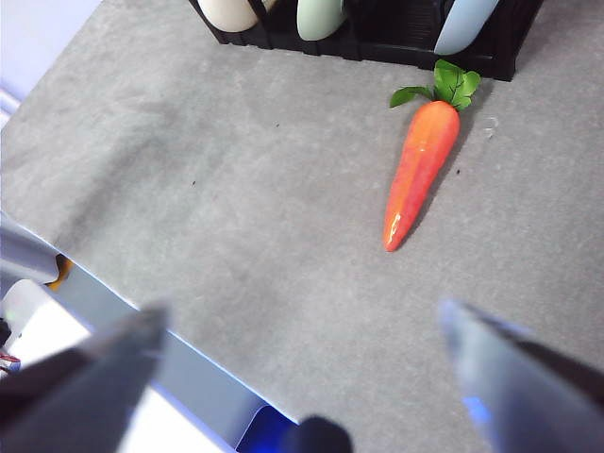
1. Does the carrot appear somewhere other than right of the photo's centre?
no
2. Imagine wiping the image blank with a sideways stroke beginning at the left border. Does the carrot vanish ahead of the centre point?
no
